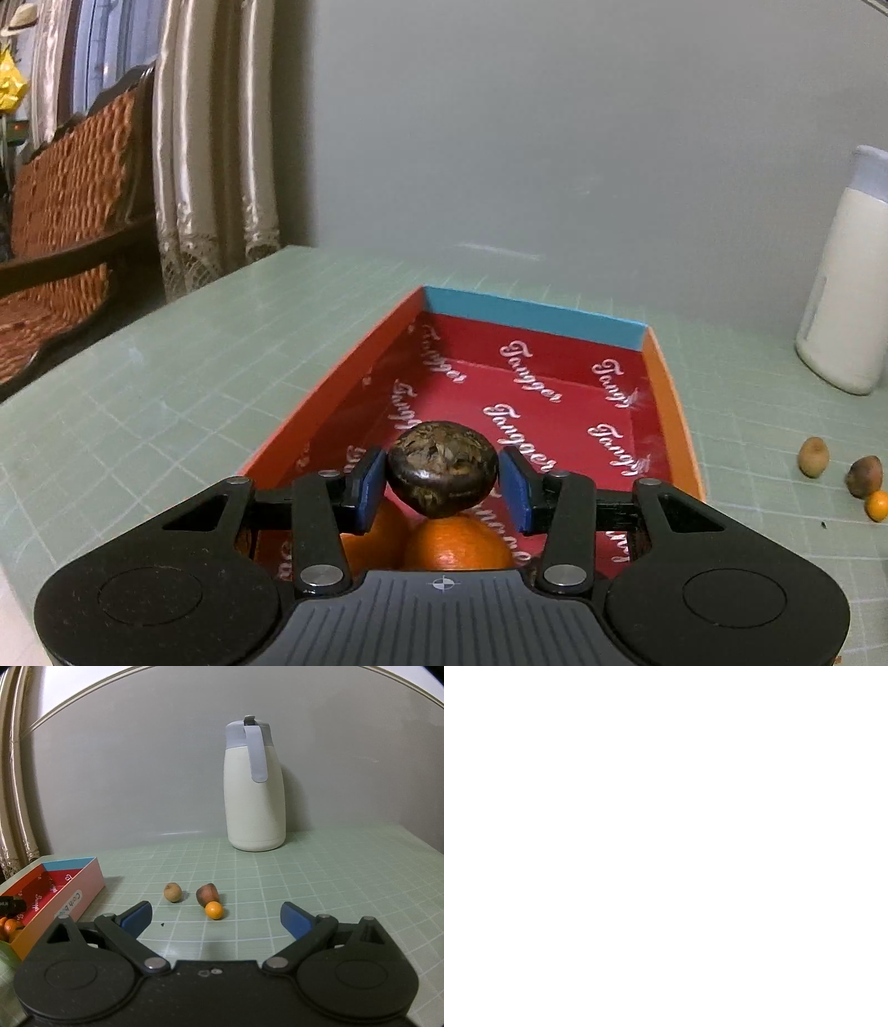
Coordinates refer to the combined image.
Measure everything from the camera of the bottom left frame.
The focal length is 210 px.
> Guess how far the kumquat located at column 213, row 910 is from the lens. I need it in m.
0.235 m.
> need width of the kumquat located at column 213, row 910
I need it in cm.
2.4 cm.
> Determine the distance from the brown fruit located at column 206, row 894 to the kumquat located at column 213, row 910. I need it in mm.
24 mm.
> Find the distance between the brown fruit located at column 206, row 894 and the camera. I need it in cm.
25.1 cm.
